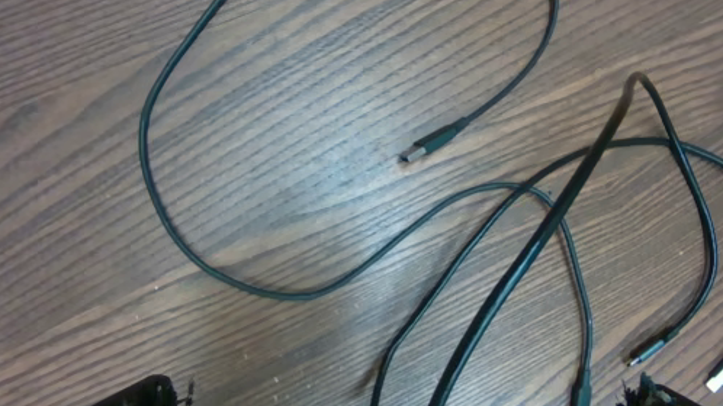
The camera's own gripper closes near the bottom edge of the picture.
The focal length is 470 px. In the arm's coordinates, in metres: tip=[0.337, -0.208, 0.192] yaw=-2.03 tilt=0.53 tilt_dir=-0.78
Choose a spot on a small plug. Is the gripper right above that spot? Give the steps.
Small plug: pixel (581, 390)
Where the gripper would land: (350, 306)
Gap right in the picture ≈ 0.152 m
Gap up in the picture ≈ -0.057 m
Picture right, in the arm's axes = (cos(yaw), sin(yaw)) = (cos(-2.03), sin(-2.03)) = (-0.443, -0.896)
Picture up, in the arm's axes = (-sin(yaw), cos(yaw)) = (0.896, -0.443)
Move = gap right × picture right + gap up × picture up = 0.152 × (-0.443, -0.896) + (-0.057) × (0.896, -0.443) = (-0.118, -0.111) m
Target = tip + move = (0.337, -0.208) + (-0.118, -0.111) = (0.219, -0.319) m
Length of the move = √((-0.118)² + (-0.111)²) = 0.162 m
Lined up (within 0.02 m)? 0.162 ≥ 0.02, so no
